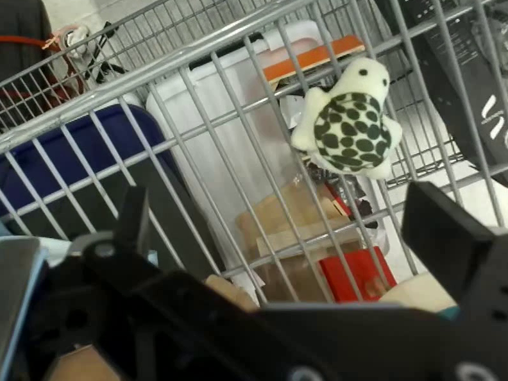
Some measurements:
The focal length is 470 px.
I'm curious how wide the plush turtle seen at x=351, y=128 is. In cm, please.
5.5 cm.
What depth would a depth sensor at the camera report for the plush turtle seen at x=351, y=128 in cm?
24.7 cm.
